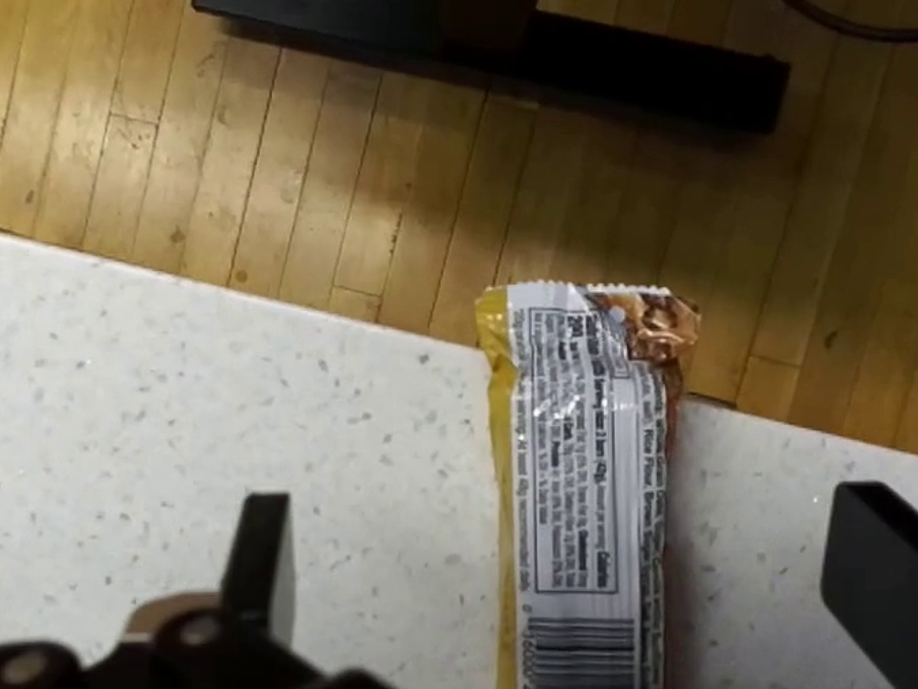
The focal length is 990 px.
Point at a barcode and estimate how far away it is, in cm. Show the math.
Location: (578, 648)
Endpoints: (524, 678), (635, 678)
Span in the image = 635 − 524 = 111 px
True span ≈ 2.6 cm
Depth = focal length × true span ÷ span in the image = 990 × 2.6 ÷ 111 = 23.2 cm
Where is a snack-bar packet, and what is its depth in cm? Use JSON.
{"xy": [585, 346], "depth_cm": 24.1}
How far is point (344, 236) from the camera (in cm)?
111.7
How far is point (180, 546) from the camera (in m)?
0.27
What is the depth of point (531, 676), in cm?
23.7
